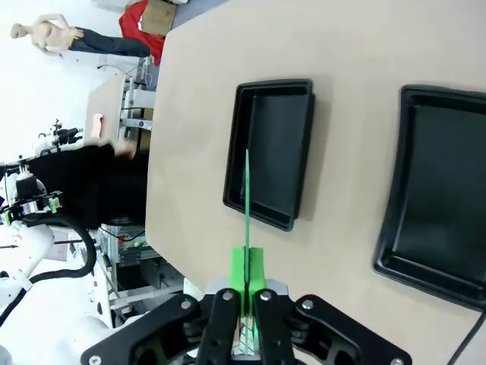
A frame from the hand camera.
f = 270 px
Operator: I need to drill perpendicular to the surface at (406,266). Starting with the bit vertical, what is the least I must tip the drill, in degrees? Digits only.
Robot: 76
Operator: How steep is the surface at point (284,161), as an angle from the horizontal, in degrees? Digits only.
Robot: 0
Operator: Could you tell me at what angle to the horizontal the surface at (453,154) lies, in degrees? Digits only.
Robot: 0
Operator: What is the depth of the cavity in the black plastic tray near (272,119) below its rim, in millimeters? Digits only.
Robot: 31
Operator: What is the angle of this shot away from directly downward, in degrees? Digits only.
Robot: 47
